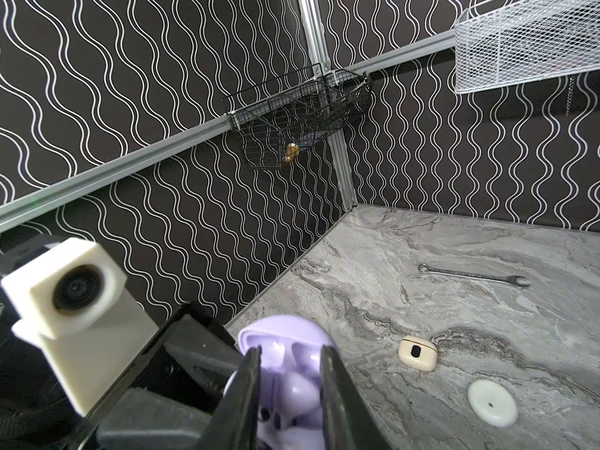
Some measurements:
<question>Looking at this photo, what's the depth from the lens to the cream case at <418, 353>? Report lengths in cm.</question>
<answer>39.7</answer>
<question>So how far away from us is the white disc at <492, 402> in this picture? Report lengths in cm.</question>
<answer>32.8</answer>
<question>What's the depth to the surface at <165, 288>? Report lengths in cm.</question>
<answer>53.4</answer>
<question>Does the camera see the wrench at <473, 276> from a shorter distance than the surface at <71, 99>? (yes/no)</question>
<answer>No.</answer>
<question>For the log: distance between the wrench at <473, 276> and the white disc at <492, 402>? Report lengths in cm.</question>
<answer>23.7</answer>
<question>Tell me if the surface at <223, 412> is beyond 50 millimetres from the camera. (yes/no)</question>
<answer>Yes.</answer>
